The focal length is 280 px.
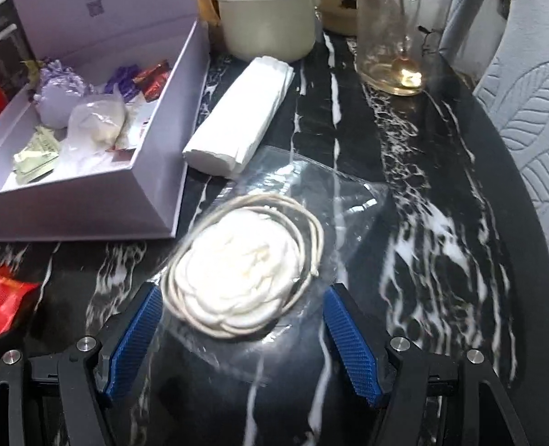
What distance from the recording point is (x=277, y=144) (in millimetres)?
191

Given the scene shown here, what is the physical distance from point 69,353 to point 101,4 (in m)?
0.32

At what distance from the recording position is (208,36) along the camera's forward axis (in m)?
0.25

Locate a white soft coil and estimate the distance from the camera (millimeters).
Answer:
(240, 283), 121 millimeters

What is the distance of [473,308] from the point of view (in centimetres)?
12.4

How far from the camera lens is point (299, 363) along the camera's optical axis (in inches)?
4.67

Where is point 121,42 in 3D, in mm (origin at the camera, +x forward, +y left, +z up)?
(227, 162, 198)

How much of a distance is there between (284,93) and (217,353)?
0.19 m

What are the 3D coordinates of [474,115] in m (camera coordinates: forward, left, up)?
(0.213, -0.203, 0.102)

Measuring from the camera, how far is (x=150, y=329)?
0.325 feet

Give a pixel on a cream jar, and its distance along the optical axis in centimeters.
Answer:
[268,4], 18.6 centimeters

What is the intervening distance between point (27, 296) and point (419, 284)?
22.3 cm

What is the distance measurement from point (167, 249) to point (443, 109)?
0.26m

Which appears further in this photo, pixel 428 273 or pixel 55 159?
pixel 55 159

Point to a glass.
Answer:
(391, 36)

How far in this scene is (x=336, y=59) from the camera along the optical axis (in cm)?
26.0

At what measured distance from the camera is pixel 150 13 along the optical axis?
0.21 meters

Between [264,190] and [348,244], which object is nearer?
[348,244]

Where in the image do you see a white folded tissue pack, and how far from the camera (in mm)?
(245,118), 179 mm

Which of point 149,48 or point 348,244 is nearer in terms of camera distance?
point 348,244

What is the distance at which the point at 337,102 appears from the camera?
217 millimetres
